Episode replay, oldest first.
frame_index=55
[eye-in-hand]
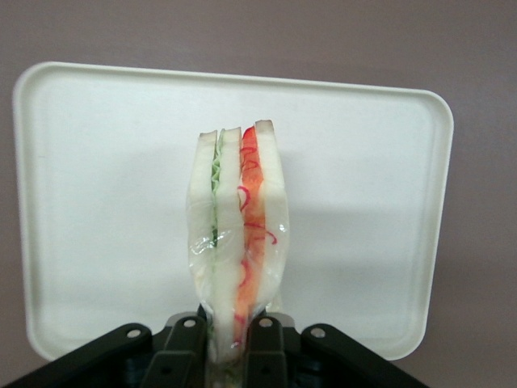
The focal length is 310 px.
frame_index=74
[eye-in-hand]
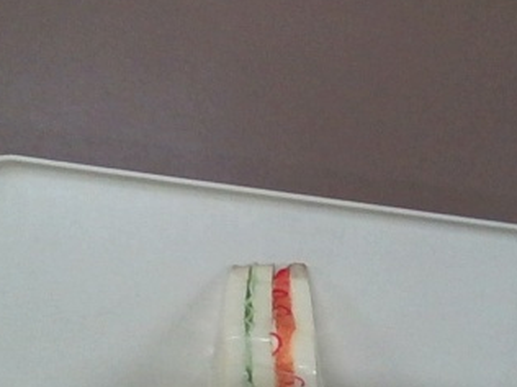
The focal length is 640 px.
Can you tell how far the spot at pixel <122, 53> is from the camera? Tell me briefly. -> 402 millimetres or so.
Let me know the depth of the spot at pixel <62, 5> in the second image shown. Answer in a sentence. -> It's 403 millimetres away.
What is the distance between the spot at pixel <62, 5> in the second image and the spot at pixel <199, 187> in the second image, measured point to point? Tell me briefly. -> About 137 millimetres, straight-line.
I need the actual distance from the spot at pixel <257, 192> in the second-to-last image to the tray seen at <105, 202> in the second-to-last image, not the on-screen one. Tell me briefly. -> roughly 192 millimetres
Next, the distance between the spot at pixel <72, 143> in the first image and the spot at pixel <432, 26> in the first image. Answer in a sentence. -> They're about 340 millimetres apart.
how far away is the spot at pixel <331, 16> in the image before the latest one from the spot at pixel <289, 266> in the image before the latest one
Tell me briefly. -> Somewhere around 232 millimetres.
